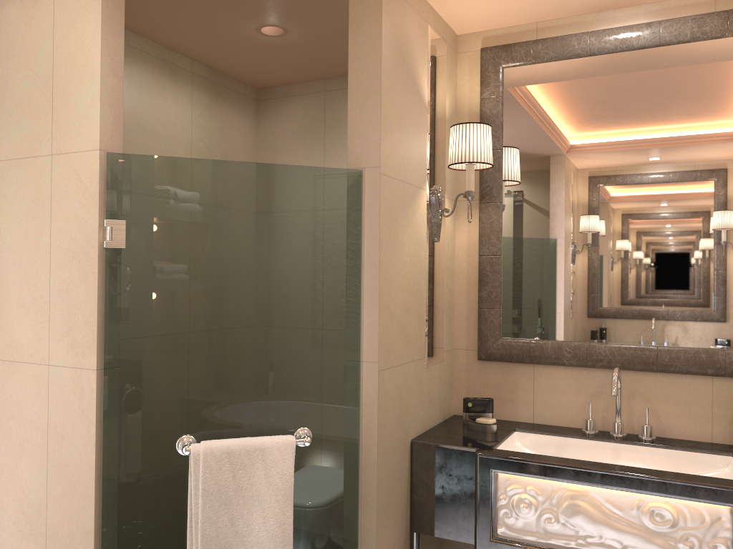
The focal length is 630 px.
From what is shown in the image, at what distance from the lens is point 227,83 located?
131 inches

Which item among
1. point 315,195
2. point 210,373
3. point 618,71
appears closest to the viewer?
point 618,71

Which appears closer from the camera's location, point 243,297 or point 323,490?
point 323,490

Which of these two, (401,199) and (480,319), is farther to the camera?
(480,319)

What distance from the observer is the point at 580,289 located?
2.49 metres

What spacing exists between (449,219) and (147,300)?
3.13m

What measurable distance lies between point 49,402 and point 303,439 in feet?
2.52

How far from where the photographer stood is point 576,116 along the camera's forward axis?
98.8 inches

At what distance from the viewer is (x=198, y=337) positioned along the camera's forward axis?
16.4 feet

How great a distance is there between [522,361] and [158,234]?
3.51 meters

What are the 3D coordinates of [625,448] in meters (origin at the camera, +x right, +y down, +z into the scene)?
(0.94, 0.63, 2.31)

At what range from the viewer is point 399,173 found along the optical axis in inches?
86.2

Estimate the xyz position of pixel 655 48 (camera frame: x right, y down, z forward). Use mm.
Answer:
(1085, -851, 2384)

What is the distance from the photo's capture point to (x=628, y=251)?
2.42 metres

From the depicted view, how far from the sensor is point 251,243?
5.31m

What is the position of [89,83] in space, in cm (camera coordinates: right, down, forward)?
(-80, -55, 184)

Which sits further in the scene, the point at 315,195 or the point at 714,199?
the point at 315,195

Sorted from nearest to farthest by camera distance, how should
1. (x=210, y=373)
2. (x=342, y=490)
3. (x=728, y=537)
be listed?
(x=728, y=537) → (x=342, y=490) → (x=210, y=373)

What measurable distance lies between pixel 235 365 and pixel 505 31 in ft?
11.0

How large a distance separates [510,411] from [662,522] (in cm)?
80

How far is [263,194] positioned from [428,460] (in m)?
3.59

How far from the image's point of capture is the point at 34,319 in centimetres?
194

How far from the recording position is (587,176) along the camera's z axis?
2.49 m
